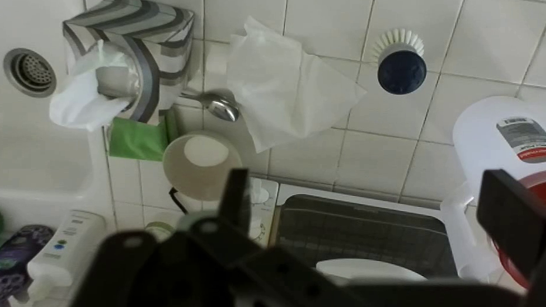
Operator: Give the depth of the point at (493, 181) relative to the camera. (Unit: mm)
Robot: 148 mm
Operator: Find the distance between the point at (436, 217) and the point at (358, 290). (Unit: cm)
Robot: 62.6 cm
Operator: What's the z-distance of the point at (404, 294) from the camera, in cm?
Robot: 9.3 cm
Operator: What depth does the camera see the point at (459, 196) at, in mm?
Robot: 595 mm
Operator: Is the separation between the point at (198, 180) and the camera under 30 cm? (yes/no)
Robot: No
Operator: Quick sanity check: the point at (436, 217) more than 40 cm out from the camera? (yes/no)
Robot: Yes
